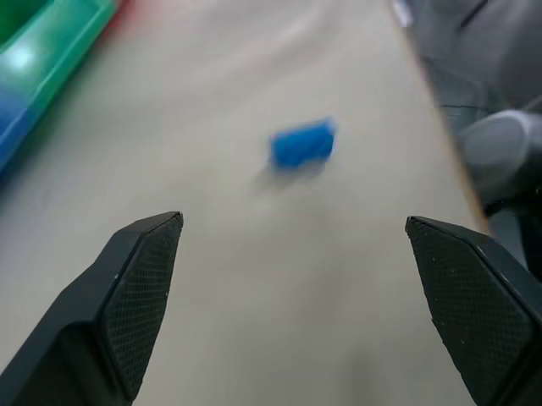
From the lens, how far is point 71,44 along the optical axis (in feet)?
0.633

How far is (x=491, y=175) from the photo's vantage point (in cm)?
35.6

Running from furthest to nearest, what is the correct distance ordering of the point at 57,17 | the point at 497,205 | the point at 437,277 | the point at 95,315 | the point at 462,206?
the point at 497,205, the point at 57,17, the point at 462,206, the point at 437,277, the point at 95,315

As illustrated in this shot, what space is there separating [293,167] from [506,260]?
0.373ft

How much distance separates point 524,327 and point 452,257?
0.075ft

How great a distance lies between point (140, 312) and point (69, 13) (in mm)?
215

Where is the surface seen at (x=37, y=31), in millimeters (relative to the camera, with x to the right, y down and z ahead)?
(-127, -95, 180)

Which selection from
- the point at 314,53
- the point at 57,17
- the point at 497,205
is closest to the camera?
the point at 57,17

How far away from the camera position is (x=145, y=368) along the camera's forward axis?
0.238 ft

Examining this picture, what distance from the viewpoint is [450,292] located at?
0.255ft

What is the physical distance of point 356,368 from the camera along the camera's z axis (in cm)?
10.2

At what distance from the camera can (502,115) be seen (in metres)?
0.359

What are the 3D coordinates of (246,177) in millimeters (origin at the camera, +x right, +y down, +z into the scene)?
(-12, -14, 170)

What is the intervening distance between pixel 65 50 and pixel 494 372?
23.6 cm

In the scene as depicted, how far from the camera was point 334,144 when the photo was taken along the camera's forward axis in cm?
17.7

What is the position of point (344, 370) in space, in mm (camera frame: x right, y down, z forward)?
(23, 52, 103)

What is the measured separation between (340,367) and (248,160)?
0.109m

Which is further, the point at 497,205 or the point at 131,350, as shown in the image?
the point at 497,205

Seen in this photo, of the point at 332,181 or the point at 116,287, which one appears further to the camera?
the point at 332,181

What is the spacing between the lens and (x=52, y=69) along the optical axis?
0.177 m

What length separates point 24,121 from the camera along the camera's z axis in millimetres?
158

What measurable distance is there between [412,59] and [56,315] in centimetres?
24.2
